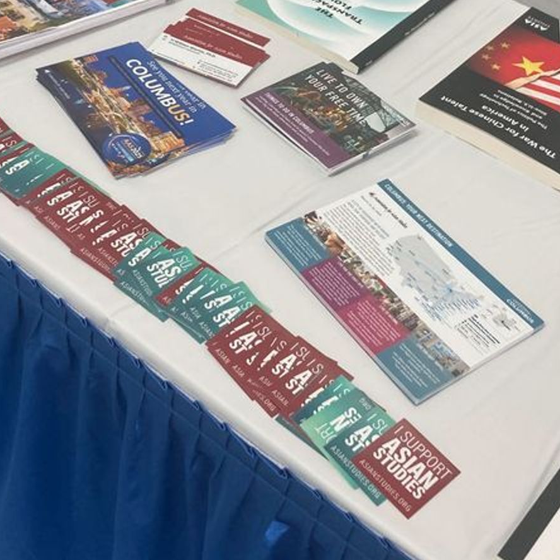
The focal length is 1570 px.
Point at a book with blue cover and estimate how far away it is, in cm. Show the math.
Pixel: (132, 108)
Opposite edges: (38, 68), (217, 141)
Size in the image = sqrt((217 - 38)^2 + (141 - 68)^2) = 193 px
Physical size ≈ 19.1 cm
Depth = focal length * physical size / size in the image = 1570 * 19.1 / 193 = 155.4 cm
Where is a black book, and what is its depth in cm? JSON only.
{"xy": [543, 94], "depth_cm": 163.6}
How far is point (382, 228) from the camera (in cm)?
146.8
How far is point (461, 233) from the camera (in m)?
1.48
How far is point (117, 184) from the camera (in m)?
1.47
